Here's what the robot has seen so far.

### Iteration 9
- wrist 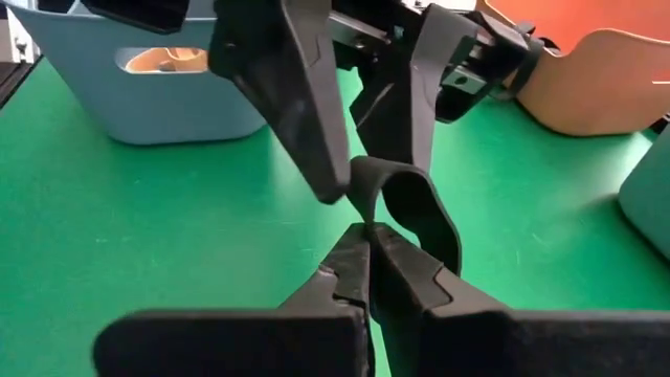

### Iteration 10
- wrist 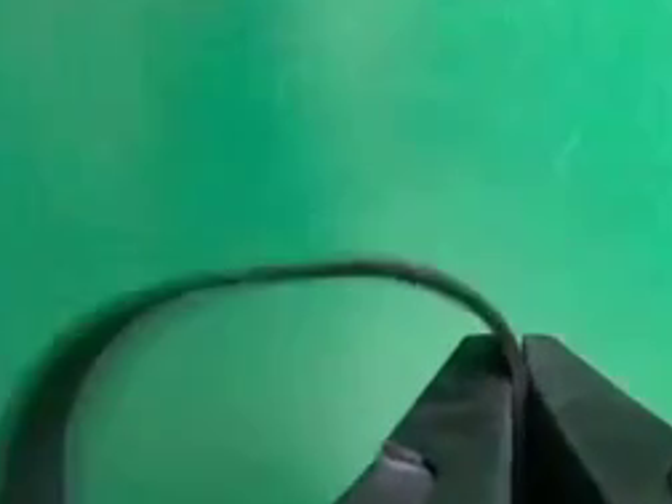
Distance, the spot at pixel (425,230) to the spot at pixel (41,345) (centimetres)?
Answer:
8.4 centimetres
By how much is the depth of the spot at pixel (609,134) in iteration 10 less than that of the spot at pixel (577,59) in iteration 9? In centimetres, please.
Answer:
12.0 centimetres
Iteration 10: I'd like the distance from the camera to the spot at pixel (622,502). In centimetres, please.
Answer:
6.6 centimetres
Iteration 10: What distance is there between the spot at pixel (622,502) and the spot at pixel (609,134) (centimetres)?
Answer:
16.0 centimetres
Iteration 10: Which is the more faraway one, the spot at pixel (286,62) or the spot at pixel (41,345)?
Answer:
the spot at pixel (286,62)
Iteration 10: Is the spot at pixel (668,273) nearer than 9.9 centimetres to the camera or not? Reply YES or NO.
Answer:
NO
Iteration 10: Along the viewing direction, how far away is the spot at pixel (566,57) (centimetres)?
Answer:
21.9 centimetres
